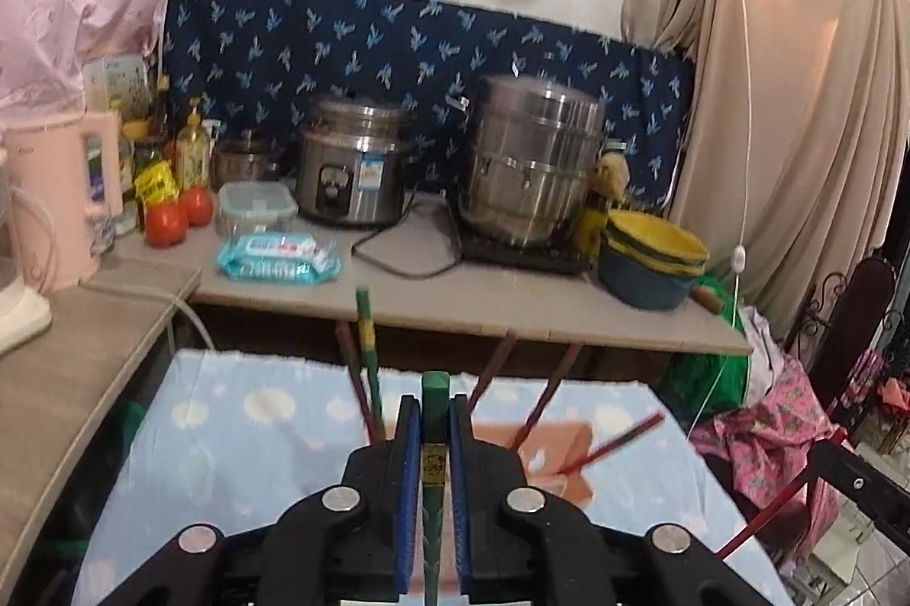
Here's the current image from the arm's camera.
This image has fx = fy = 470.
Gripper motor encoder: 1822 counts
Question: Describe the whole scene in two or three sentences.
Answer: A black gripper holds a green stick upright over a table covered with a light blue spotted cloth, where more sticks stand or lean around an orange-pink container. Behind it is a counter with cookware, tomatoes and other kitchen items. A dark blue patterned cloth and beige curtains hang at the back.

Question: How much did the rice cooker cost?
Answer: Can't tell from the photo.

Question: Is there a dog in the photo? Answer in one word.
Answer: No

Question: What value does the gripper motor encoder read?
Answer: 1822 counts

Question: How far apart, point to point, are the counter at (472, 302) and the pink kettle at (67, 195) in cm? Answer in JSON.
Answer: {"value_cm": 65.9}

Question: Tell me how wide the steel steamer pot at (529, 169) is. I need it in cm. Answer in JSON.
Answer: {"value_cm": 25.2}

